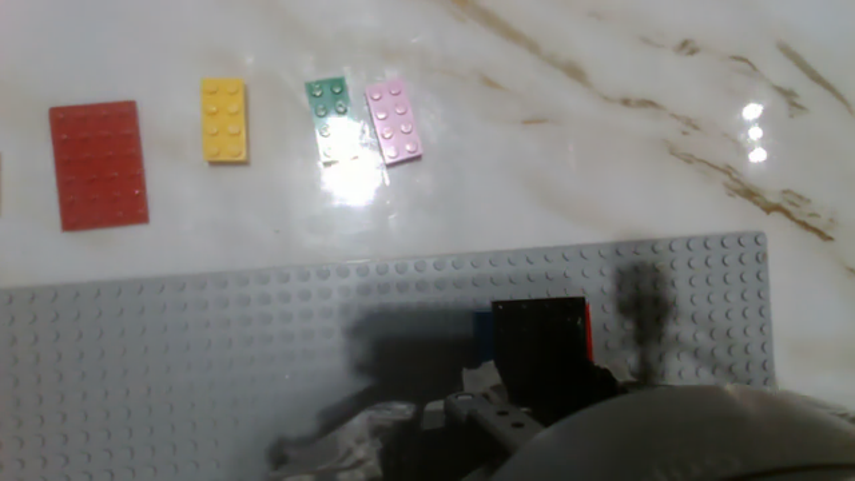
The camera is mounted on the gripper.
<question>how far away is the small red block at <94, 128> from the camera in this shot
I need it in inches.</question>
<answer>9</answer>
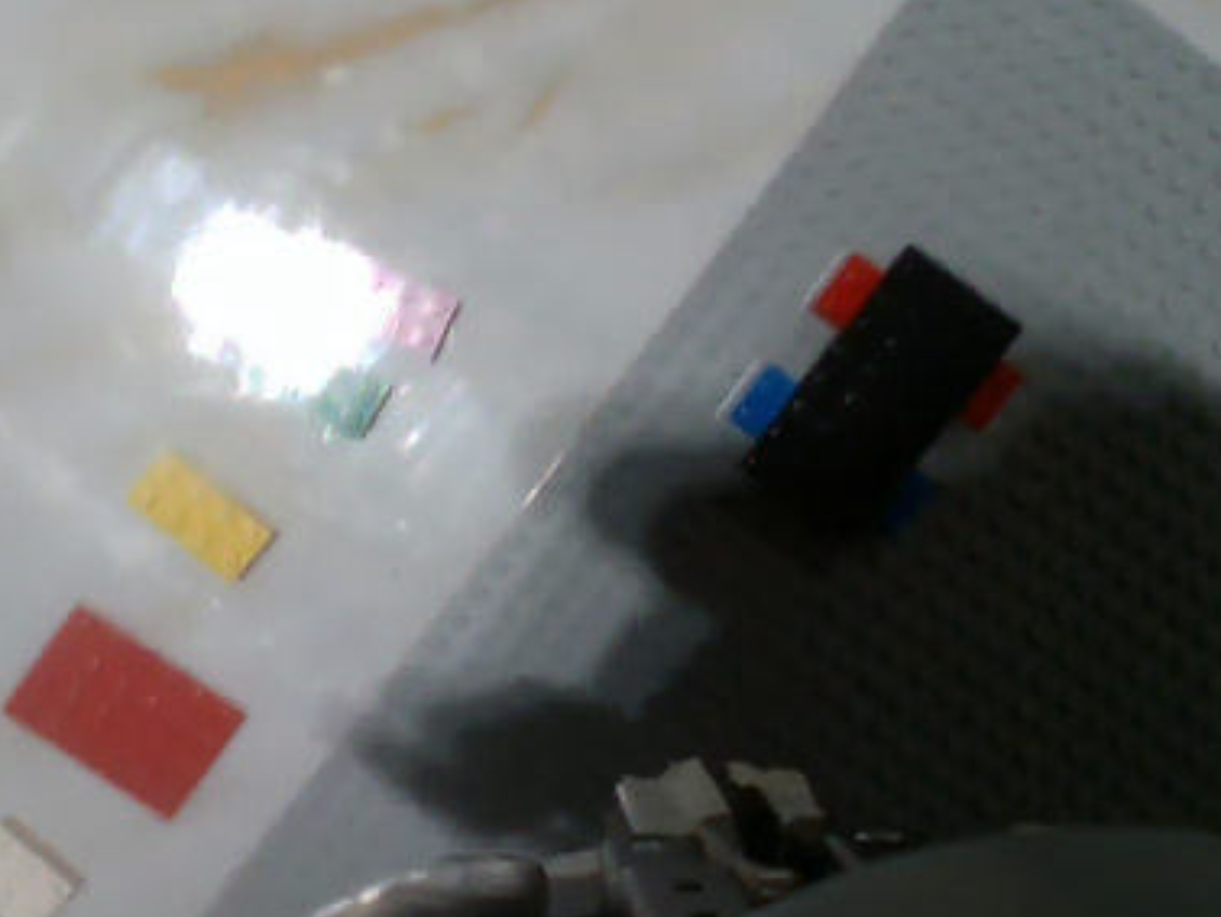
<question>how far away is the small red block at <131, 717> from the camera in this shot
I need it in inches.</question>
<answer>14</answer>
